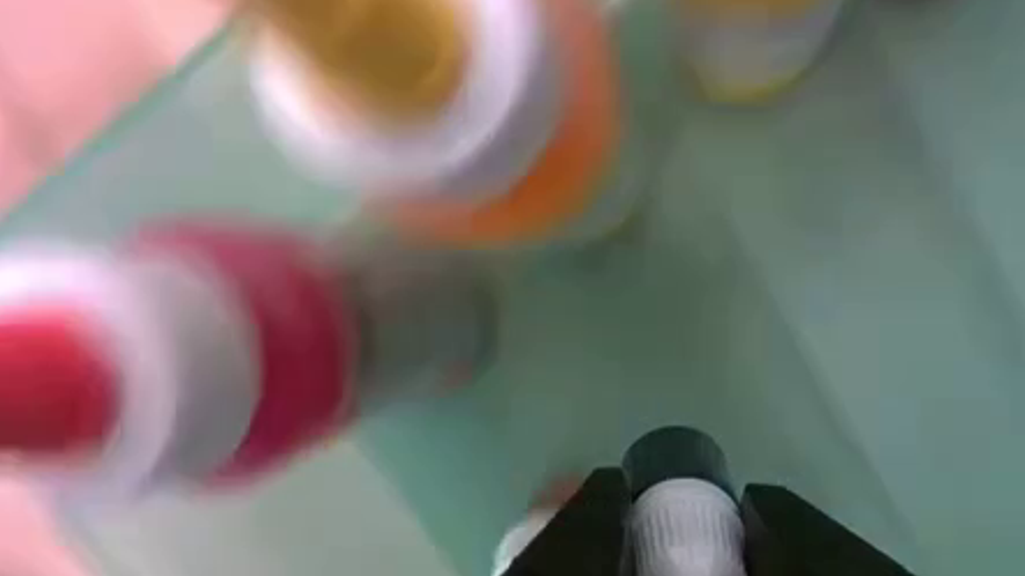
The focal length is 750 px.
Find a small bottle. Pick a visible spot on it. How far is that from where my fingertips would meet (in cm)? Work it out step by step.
Where the fingertips would meet: pixel (696, 508), depth ~ 11.0 cm
Small bottle: pixel (431, 68), depth ~ 6.2 cm
Ahead = object depth - fingertip depth = 6.2 - 11.0 = -4.8 cm
Right of the fingertips ~ -2.6 cm
Down from the fingertips ~ -4.5 cm
Total distance = sqrt(ahead**2 + right**2 + down**2) = sqrt((-4.8)**2 + (-2.6)**2 + (-4.5)**2) = 7.1 cm
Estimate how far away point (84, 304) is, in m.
0.071
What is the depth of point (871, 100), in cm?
15.3
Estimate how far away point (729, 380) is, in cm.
16.4
